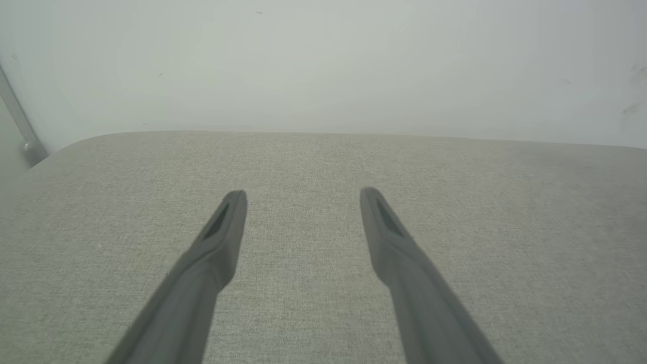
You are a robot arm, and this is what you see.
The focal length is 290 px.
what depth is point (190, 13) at Approx. 0.517 m.
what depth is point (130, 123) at Approx. 0.642 m.
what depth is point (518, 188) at Approx. 0.346 m.
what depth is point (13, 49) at Approx. 0.539 m.
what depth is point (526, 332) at Approx. 0.205 m.
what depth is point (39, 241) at Approx. 0.249 m.
